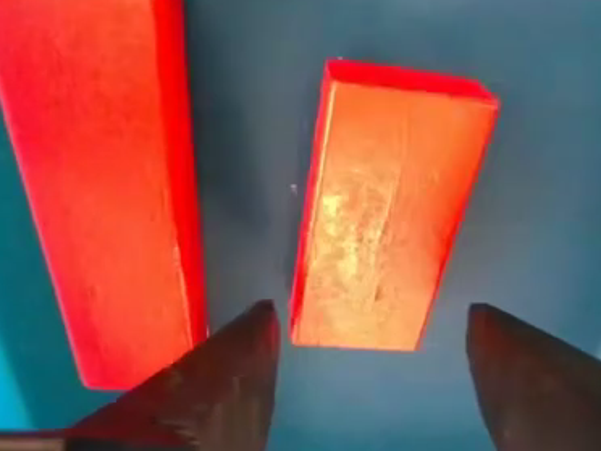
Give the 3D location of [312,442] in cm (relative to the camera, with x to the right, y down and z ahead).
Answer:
(0.4, 6.9, 16.5)

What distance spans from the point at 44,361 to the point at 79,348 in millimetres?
31

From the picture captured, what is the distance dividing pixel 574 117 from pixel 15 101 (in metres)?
0.106

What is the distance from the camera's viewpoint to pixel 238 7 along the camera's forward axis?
0.096 meters

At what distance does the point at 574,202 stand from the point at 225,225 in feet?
0.265

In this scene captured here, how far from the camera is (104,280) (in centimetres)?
10.9

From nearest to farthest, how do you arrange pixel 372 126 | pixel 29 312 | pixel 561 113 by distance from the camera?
pixel 372 126
pixel 561 113
pixel 29 312

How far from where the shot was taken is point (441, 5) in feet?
0.313

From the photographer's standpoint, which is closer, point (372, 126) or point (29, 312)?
point (372, 126)

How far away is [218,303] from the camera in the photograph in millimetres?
132

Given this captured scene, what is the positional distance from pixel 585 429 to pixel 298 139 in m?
0.072

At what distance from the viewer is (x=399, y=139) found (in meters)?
0.084

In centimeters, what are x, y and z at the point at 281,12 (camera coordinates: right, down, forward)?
(-0.3, -3.9, 9.6)

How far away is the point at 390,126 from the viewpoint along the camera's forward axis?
0.083 m

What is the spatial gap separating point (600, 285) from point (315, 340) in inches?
3.07

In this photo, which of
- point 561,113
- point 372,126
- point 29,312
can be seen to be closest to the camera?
point 372,126

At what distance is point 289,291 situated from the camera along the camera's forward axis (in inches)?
5.15

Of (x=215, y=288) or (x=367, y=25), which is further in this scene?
(x=215, y=288)

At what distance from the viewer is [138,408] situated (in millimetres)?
64

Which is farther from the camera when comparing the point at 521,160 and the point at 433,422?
the point at 433,422

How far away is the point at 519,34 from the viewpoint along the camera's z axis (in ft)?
0.322

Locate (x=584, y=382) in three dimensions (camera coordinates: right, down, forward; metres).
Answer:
(0.038, 0.021, 0.068)
